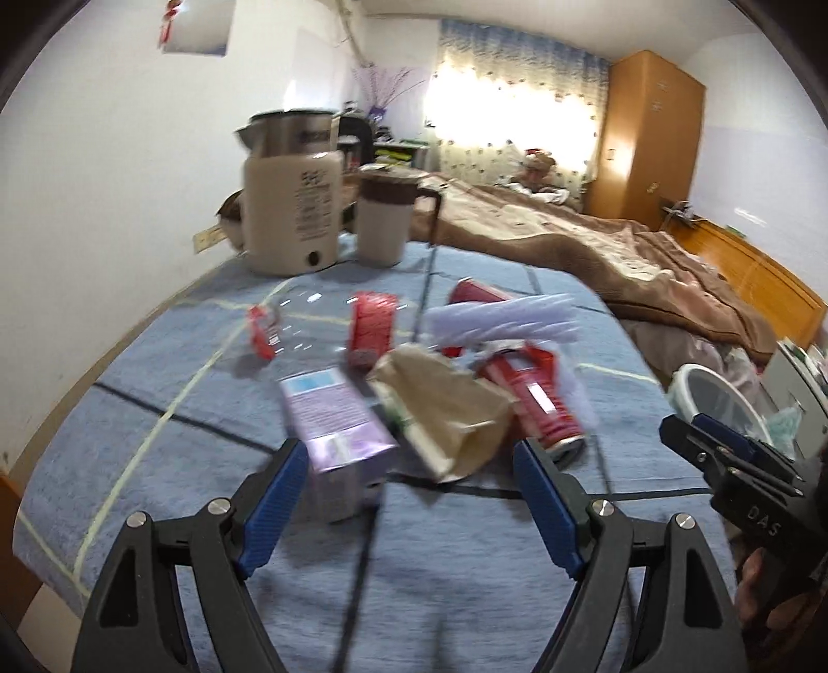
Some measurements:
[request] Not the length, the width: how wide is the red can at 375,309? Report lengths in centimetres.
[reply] 3 cm
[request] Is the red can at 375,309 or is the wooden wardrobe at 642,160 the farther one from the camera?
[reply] the wooden wardrobe
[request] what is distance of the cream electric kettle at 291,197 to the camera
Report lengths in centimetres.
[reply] 32 cm
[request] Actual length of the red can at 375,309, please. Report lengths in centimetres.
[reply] 6 cm
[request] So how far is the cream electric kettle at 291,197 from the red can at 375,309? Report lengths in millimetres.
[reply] 214 mm
